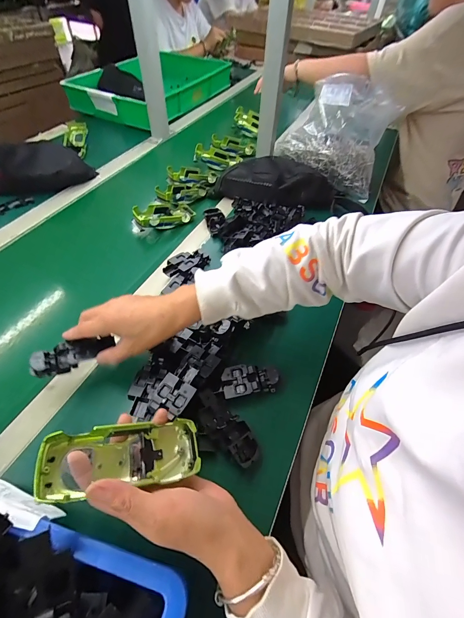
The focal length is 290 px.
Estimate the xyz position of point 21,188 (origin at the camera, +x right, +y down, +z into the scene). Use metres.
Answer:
(-0.479, -0.276, 0.666)

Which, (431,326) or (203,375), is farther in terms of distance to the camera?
(203,375)

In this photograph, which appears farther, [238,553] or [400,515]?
[238,553]

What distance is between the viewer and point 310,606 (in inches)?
9.79

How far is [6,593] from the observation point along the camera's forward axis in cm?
22.0

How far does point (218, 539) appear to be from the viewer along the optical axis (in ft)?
0.759

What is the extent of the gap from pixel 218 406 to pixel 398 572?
23.2 cm

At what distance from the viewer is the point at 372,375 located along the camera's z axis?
30.1cm

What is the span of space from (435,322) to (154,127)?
3.171 ft

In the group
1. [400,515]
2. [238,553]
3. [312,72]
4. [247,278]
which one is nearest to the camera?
[400,515]

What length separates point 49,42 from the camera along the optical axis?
1822mm

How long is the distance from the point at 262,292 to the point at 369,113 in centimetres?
77.1

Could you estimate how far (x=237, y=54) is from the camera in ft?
5.018

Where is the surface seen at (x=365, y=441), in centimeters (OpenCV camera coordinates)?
(11.7, 11.7, 25.8)

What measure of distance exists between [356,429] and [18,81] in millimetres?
2409

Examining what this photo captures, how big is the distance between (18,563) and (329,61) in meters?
1.334

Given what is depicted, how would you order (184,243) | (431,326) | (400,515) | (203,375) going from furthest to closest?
1. (184,243)
2. (203,375)
3. (431,326)
4. (400,515)

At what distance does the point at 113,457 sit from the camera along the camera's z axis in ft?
0.913

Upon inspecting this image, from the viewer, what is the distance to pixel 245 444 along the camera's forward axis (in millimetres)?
357

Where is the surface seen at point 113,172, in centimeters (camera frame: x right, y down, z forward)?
(-30.9, -35.9, 76.5)

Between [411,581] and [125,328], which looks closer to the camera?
[411,581]

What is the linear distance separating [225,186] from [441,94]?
0.801m

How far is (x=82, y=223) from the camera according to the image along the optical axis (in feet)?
2.919
